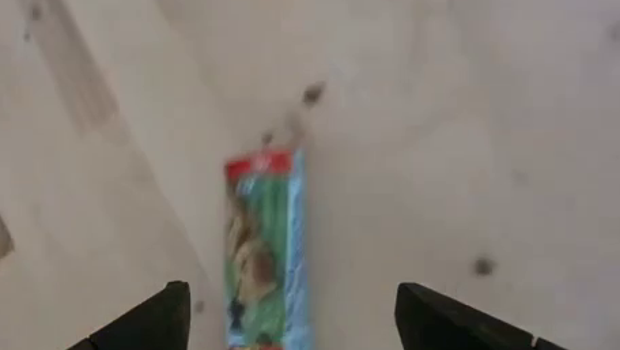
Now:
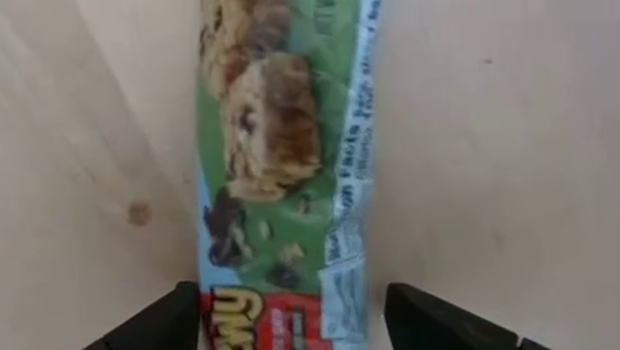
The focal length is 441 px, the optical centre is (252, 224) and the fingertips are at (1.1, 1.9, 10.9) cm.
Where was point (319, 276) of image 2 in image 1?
[281, 340]
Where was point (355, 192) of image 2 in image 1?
[295, 299]
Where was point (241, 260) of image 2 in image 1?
[244, 331]
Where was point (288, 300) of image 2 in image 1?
out of view
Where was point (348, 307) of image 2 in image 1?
out of view
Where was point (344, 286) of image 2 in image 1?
[295, 345]
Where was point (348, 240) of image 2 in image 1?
[296, 321]
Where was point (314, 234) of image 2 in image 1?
[278, 318]
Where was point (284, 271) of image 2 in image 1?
[264, 337]
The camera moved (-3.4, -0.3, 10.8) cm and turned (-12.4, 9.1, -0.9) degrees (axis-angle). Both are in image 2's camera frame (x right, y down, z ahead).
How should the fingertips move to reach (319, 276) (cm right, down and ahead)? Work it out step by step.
In image 1: (281, 340)
Lens distortion: small
Corrected for the turn = (281, 340) rotated by (12.4, -9.1, 0.9) degrees = (210, 242)
Disparity in x = 210 − 319 = -109 px
Pixels from centre = 210 − 252 = -42 px
Depth = (focal length × move right − pixels from centre × move ahead) / disparity = (441 × (-3.4) − (-42) × 10.8) / (-109) = (-1499.4 − (-453.6)) / (-109) = -1045.8 / (-109) = 9.6 cm
Right of the camera = (x − centre x) × depth / focal length = (319 − 252) × 9.6 / 441 = 1.5 cm
Down from the camera = (y − centre y) × depth / focal length = (276 − 224) × 9.6 / 441 = 1.1 cm
From the fingertips = (right, down, depth) − fingertips = (1.5, 1.1, 9.6) − (1.1, 1.9, 10.9) = (0.4, -0.8, -1.3) cm
Is that point where the fingertips would close? maybe
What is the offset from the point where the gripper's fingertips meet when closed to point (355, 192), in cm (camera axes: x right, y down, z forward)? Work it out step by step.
In image 1: (295, 299)
Lens distortion: small
Corrected for the turn = (295, 299) rotated by (12.4, -9.1, 0.9) degrees = (224, 203)
Disparity in x = 224 − 355 = -131 px
Pixels from centre = 224 − 252 = -28 px
Depth = (focal length × move right − pixels from centre × move ahead) / disparity = (441 × (-3.4) − (-28) × 10.8) / (-131) = (-1499.4 − (-302.4)) / (-131) = -1197 / (-131) = 9.1 cm
Right of the camera = (x − centre x) × depth / focal length = (355 − 252) × 9.1 / 441 = 2.1 cm
Down from the camera = (y − centre y) × depth / focal length = (192 − 224) × 9.1 / 441 = -0.7 cm
From the fingertips = (right, down, depth) − fingertips = (2.1, -0.7, 9.1) − (1.1, 1.9, 10.9) = (1.0, -2.6, -1.8) cm
Is that point where the fingertips would close? no
